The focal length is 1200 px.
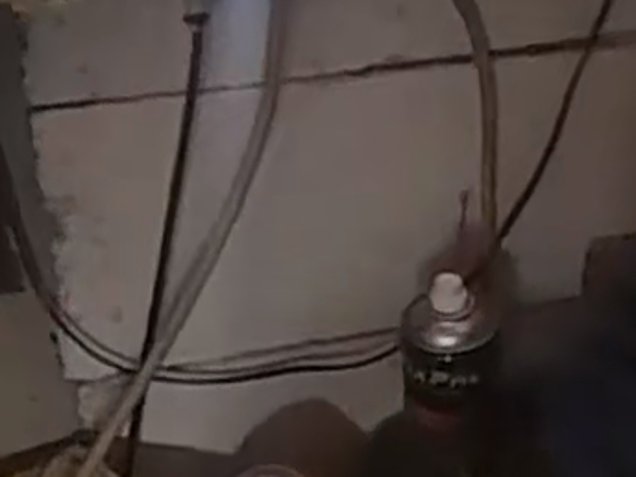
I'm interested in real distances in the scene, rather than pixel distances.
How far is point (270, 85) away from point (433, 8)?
123 millimetres

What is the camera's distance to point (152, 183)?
832 mm

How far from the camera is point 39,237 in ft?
2.641

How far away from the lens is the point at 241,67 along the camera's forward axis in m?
0.800

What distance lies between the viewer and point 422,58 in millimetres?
860

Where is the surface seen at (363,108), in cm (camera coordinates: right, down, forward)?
(3.2, -9.4, 87.3)

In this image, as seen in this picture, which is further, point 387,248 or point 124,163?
point 387,248

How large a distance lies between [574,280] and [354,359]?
0.674 ft

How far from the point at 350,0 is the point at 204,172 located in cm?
15.9

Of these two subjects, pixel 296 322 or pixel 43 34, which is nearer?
pixel 43 34

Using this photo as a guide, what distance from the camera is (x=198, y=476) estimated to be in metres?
0.928

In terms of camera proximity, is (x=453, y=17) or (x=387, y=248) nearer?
(x=453, y=17)

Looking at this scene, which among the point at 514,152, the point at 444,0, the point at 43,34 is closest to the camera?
the point at 43,34

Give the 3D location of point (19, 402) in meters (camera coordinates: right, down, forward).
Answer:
(-0.218, 0.119, 0.859)

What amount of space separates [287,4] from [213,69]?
0.215 feet

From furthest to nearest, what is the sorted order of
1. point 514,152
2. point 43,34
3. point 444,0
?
point 514,152, point 444,0, point 43,34

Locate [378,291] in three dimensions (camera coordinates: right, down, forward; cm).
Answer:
(4.9, 4.3, 98.4)

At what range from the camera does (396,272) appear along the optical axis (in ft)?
3.236

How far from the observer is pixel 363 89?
0.861m

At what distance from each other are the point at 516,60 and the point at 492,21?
39mm

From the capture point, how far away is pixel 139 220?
2.744 feet

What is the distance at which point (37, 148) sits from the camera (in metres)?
0.790

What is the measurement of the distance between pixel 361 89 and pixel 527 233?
194 millimetres
